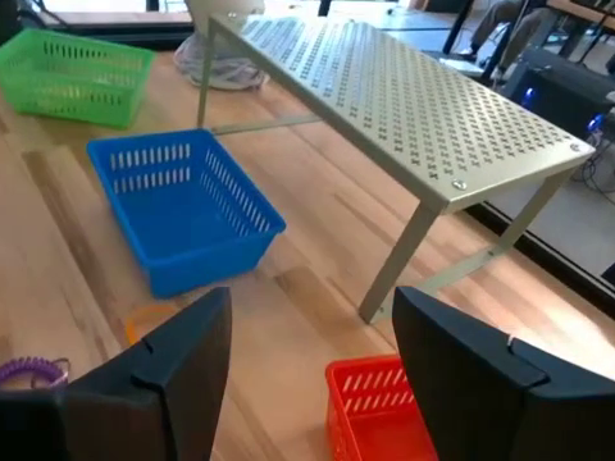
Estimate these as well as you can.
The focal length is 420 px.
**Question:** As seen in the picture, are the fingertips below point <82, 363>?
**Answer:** No.

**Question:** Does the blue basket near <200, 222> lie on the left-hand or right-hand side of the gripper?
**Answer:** The lateral correction needed for the blue basket near <200, 222> is to the left.

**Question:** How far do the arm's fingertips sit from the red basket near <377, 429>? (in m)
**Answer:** Measured at the fingertips, my distance to the red basket near <377, 429> is 0.207 metres.

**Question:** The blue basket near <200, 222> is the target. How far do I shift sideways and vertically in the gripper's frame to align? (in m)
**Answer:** The in-plane displacement from the gripper axis to the blue basket near <200, 222> amounts to 0.087 metres to the left and 0.073 metres down.

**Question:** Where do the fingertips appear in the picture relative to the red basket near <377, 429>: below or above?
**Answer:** The fingertips appear above the red basket near <377, 429> in the picture.

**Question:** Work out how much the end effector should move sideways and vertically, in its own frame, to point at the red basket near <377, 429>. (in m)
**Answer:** To line the gripper up with the red basket near <377, 429> in its own frame, it should move 0.052 metres to the right and 0.165 metres down.

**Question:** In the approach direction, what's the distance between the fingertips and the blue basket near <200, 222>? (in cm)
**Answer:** To be level with the blue basket near <200, 222>, the gripper must still advance 26.7 centimetres.

